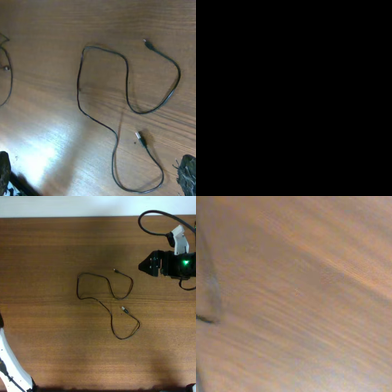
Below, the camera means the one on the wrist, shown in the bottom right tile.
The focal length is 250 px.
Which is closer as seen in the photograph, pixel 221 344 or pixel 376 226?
pixel 221 344

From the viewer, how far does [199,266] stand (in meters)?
0.311

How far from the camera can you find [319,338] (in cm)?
33.7

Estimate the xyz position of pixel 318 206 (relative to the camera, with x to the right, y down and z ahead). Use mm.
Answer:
(33, -119, 344)

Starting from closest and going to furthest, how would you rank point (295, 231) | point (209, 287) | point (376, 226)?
point (209, 287) → point (295, 231) → point (376, 226)

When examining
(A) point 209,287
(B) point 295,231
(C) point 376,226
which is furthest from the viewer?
(C) point 376,226

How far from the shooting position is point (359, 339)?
1.142 feet

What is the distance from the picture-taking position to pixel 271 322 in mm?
325

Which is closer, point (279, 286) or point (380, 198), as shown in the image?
point (279, 286)

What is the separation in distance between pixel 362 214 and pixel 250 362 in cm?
25.4

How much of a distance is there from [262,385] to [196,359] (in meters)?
0.089

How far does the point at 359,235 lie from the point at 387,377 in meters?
0.207

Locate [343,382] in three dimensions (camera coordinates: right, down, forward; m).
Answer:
(0.069, 0.122, 0.341)

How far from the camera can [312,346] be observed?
335mm

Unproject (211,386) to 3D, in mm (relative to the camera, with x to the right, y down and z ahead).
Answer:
(-102, 115, 308)

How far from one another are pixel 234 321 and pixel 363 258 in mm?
198

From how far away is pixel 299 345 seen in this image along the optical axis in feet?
1.087

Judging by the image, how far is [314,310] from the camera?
33.7 cm

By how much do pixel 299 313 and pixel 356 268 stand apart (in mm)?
103

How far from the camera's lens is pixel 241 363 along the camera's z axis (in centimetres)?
31.6

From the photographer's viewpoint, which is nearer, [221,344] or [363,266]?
[221,344]

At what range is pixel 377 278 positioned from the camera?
14.07 inches

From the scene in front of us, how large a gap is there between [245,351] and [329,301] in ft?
0.424
